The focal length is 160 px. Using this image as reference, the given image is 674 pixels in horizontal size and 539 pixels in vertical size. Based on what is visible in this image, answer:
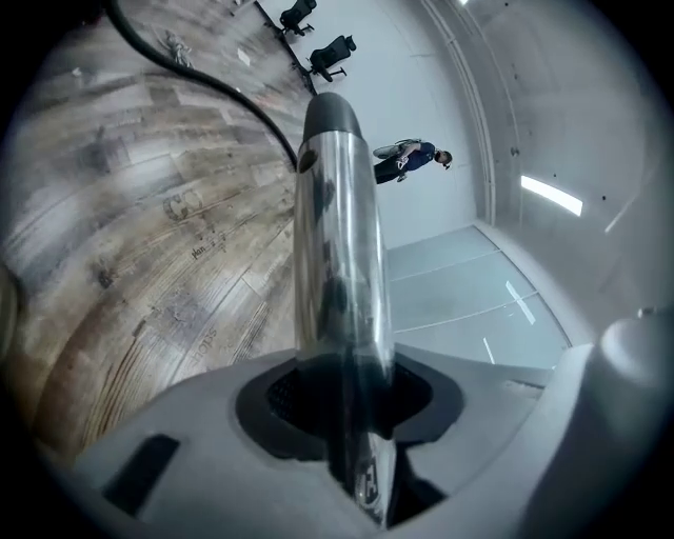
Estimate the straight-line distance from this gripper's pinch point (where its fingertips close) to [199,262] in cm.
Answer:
39.3

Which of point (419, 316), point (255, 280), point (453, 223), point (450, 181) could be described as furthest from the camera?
point (453, 223)

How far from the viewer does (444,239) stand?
3.203 meters

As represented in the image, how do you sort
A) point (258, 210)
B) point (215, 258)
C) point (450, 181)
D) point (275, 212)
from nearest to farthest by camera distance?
point (215, 258) < point (258, 210) < point (275, 212) < point (450, 181)

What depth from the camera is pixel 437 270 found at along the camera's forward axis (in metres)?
2.675

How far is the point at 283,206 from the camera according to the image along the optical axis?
66.6 cm

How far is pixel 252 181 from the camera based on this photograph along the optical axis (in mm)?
505

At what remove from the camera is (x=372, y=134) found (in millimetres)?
2433

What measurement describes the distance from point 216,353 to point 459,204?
14.087 ft

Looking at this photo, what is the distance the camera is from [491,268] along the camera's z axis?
6.952 feet

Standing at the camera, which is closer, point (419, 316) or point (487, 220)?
point (419, 316)

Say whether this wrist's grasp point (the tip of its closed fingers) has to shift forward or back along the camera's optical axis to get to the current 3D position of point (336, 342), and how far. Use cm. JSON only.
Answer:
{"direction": "back", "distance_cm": 5.2}

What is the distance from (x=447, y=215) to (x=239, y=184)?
3.965m

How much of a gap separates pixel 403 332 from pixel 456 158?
3.462 m

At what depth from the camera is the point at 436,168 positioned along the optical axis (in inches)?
104.21

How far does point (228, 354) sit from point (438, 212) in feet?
13.182

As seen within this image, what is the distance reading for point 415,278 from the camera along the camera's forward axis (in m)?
2.780

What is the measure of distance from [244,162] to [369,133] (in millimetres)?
2996

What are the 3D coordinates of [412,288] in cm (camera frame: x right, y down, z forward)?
(119.8, 37.7, 264.2)

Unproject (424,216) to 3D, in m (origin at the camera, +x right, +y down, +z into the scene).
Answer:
(1.832, -1.155, 3.280)

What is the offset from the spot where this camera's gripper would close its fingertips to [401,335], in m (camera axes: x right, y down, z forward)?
(0.825, 0.923, 2.000)

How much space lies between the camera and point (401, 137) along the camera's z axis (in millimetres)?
2395

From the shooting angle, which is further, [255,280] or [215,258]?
[255,280]

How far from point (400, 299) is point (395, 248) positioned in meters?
1.560

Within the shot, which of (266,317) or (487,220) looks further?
(487,220)

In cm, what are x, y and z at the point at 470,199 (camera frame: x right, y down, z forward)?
(286.6, -154.3, 288.8)

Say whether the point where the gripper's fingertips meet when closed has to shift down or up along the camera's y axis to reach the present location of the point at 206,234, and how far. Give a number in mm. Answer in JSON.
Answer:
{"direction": "up", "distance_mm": 137}
